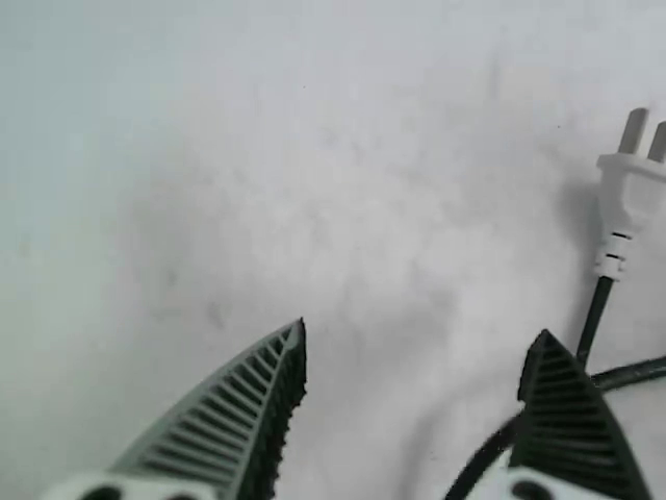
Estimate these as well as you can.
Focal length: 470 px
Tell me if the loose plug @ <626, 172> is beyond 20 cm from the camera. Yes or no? no
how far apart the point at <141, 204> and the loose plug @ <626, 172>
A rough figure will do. about 19 cm
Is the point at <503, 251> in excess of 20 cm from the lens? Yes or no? no
